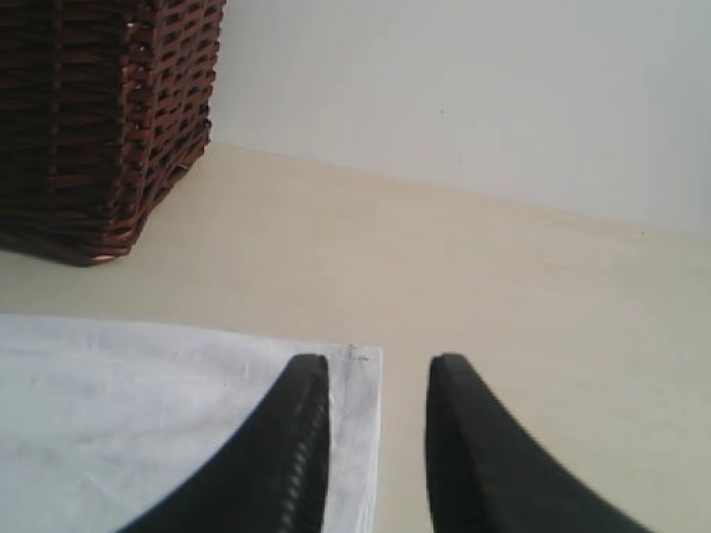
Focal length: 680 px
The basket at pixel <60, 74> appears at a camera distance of 15.7 in.
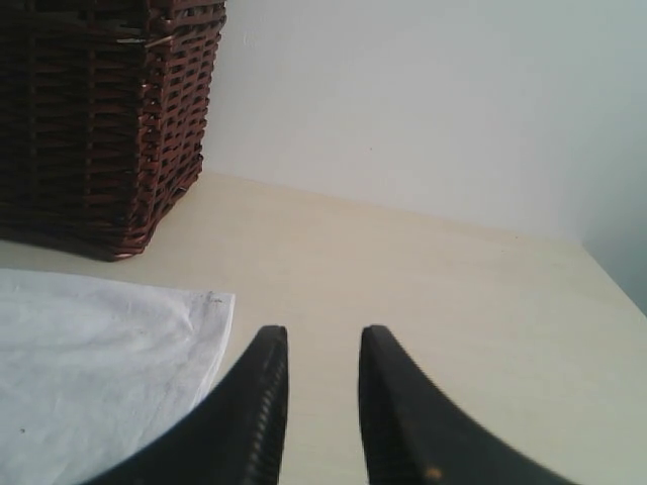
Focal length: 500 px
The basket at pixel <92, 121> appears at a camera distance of 15.8 in.
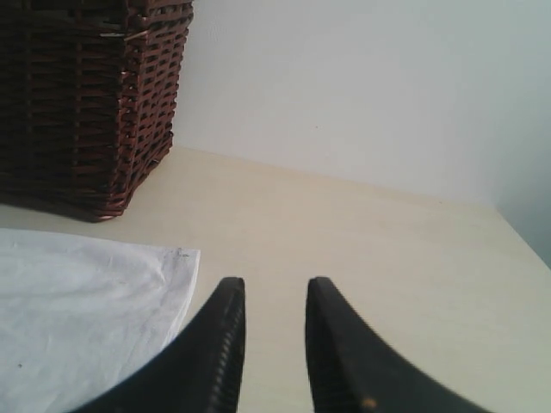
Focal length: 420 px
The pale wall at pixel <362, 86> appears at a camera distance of 24.1 in.
